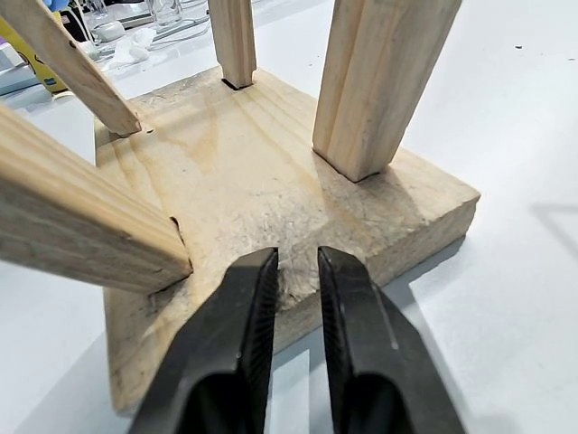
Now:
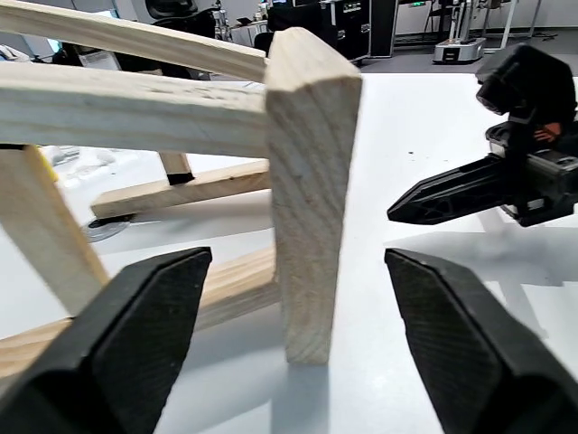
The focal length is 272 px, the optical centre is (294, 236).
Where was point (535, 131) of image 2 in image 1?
out of view
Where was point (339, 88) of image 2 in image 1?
moved
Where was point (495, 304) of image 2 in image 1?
on the gripper
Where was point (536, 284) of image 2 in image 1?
out of view
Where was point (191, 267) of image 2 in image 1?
on the gripper
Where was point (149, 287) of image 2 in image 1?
on the gripper
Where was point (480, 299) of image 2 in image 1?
on the gripper
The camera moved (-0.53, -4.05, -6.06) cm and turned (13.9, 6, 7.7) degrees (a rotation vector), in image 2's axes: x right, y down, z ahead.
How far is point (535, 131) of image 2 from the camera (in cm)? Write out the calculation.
In image 1: out of view, so can't triangulate
Depth by eye: about 15.9 cm
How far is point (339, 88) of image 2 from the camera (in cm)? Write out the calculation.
In image 1: it moved, so can't triangulate
Depth by eye: about 7.0 cm
